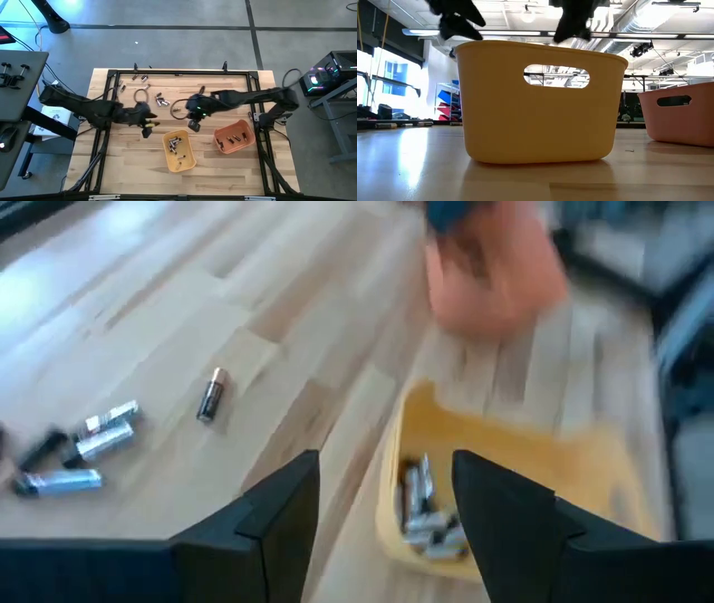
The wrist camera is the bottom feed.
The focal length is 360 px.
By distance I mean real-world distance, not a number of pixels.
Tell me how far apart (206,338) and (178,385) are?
5.8 cm

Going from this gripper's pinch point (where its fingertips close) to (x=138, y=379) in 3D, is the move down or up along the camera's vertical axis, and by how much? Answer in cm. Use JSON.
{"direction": "up", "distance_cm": 4.2}

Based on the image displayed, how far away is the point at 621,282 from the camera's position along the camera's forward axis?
0.574 meters

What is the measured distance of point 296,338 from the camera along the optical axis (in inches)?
14.74

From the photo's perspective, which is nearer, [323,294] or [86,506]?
[86,506]

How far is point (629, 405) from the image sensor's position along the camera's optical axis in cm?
45.7

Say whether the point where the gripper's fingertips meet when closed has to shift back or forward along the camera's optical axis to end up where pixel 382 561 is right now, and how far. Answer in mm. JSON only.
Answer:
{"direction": "forward", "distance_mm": 178}

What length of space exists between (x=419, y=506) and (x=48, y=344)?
34.4cm

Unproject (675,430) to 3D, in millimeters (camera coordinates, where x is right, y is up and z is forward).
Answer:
(399, -32, 451)

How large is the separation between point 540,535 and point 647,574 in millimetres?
21

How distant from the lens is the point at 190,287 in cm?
37.1

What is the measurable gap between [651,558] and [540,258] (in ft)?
1.573

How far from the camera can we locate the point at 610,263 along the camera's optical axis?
59.3 cm

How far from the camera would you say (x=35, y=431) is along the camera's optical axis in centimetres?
26.8

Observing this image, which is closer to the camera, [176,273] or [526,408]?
[176,273]

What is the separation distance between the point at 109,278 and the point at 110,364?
4.04 inches

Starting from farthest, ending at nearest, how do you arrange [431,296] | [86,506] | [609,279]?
[609,279] > [431,296] > [86,506]

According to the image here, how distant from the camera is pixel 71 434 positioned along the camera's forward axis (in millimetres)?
272

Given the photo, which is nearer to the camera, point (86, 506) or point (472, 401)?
point (86, 506)

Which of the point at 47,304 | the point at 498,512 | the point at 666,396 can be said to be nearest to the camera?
the point at 498,512

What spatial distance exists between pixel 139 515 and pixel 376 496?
182 millimetres

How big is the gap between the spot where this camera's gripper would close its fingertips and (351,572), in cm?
20.1

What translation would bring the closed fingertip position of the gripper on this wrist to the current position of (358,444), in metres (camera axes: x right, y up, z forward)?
(-0.011, -0.017, 0.223)

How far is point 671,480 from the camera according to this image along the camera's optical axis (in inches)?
16.21

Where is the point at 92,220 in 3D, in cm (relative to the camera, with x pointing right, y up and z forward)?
(-28.3, 19.6, 37.9)

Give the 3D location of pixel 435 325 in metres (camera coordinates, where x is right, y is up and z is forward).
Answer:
(0.092, 0.096, 0.438)

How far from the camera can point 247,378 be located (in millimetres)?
337
